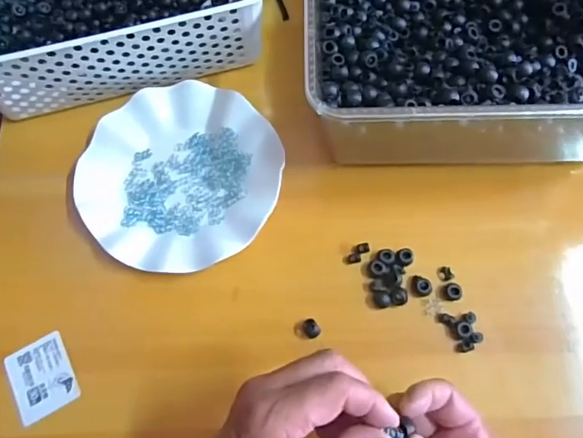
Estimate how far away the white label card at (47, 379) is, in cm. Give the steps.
Opposite edges: (27, 344), (54, 413)
Physical size ~ 6.2 cm
Size in pixels = sqrt((54 - 27)**2 + (413 - 344)**2) = 74 px
Focal length ~ 500 px
Depth = focal length * physical size / size in pixels = 500 * 6.2 / 74 = 41.9 cm
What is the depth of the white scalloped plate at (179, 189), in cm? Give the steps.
Opposite edges: (72, 175), (283, 174)
Physical size ~ 19.9 cm
Size in pixels = sqrt((283 - 72)**2 + (175 - 174)**2) = 211 px
Depth = focal length * physical size / size in pixels = 500 * 19.9 / 211 = 47.2 cm
